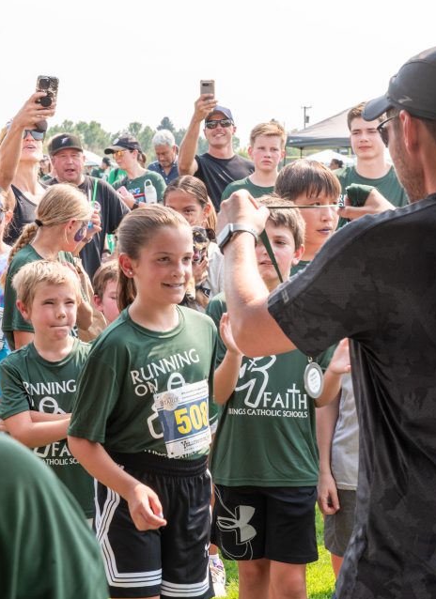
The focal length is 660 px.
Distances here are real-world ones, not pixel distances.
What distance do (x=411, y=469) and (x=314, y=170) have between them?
8.65ft

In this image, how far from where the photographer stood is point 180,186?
462 centimetres

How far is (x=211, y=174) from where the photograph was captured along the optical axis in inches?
240

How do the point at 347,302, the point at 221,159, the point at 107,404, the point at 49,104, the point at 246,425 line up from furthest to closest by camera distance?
the point at 221,159
the point at 49,104
the point at 246,425
the point at 107,404
the point at 347,302

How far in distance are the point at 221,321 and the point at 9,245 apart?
2660mm

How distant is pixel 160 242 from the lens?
275cm

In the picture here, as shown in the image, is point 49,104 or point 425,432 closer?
point 425,432

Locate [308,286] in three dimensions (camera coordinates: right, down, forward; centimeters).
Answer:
(20, -3, 143)

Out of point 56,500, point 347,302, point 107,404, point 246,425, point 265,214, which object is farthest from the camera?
point 246,425

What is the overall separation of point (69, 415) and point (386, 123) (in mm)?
2111

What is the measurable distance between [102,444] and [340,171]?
10.4ft

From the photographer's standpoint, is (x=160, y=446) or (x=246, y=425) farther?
(x=246, y=425)

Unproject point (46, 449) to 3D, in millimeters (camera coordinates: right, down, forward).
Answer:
(-812, 710, 3128)

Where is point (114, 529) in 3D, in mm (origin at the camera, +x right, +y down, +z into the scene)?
(-388, 862, 2469)

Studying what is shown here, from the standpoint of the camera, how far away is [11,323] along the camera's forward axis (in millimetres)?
3749

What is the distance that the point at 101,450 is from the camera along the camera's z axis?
7.99 feet

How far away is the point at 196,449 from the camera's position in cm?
257

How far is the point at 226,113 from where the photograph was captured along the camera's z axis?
21.0 ft

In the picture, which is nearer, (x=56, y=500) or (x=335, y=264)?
(x=56, y=500)

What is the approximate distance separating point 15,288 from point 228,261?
80.9 inches

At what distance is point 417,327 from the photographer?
138 cm

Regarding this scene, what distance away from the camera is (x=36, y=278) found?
334cm

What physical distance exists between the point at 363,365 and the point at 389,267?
0.27 meters
